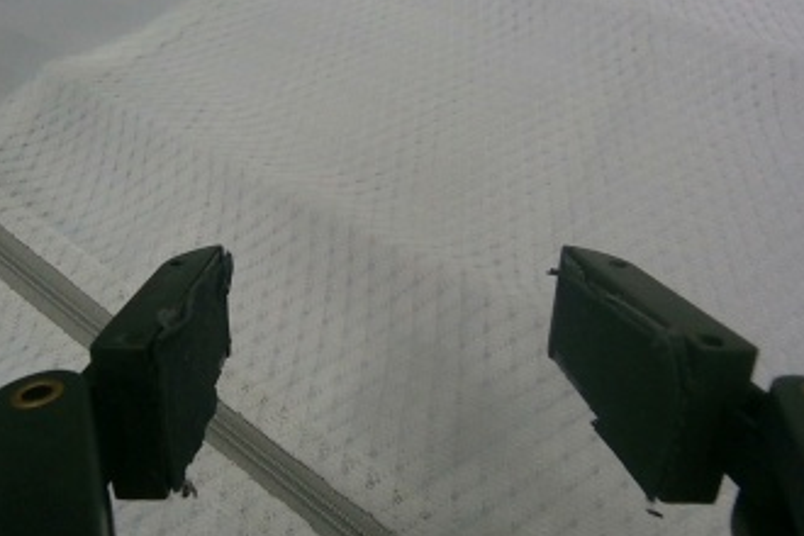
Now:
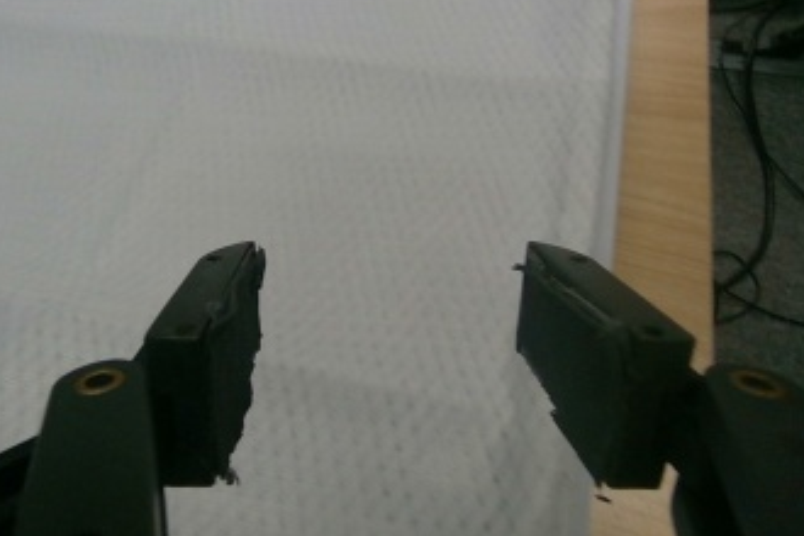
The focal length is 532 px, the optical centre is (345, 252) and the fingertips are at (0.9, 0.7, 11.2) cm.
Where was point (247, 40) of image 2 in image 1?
[707, 25]
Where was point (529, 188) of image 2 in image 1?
out of view
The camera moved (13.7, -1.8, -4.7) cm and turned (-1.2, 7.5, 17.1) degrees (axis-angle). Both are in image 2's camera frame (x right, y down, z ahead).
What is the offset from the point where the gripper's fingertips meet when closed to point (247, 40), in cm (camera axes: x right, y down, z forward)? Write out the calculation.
Match in image 1: (707, 25)
Lens distortion: small
Without the rotation = (707, 25) rotated by (1.2, -7.5, -17.1) degrees = (540, -54)
Disparity in x = 540 - 247 = 293 px
Pixels from centre = 540 - 345 = 195 px
Depth = (focal length * move right - pixels from centre * move ahead) / disparity = (532 * 13.7 - 195 * (-4.7)) / 293 = (7288.4 - (-916.5)) / 293 = 8204.9 / 293 = 28.0 cm
Right of the camera = (x - centre x) * depth / focal length = (247 - 345) * 28.0 / 532 = -5.2 cm
Down from the camera = (y - centre y) * depth / focal length = (40 - 252) * 28.0 / 532 = -11.2 cm
From the fingertips = (right, down, depth) - fingertips = (-5.2, -11.2, 28.0) - (0.9, 0.7, 11.2) = (-6.1, -11.9, 16.8) cm
Would the fingertips close on that exact spot? no
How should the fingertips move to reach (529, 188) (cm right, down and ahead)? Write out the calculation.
Match in image 1: out of view, so can't triangulate
Depth: about 21.3 cm
Right of the camera = (x - centre x) * depth / focal length = (529 - 345) * 21.3 / 532 = 7.4 cm
Down from the camera = (y - centre y) * depth / focal length = (188 - 252) * 21.3 / 532 = -2.6 cm
From the fingertips = (right, down, depth) - fingertips = (7.4, -2.6, 21.3) - (0.9, 0.7, 11.2) = (6.5, -3.3, 10.1) cm
Would the fingertips close on that exact spot? no
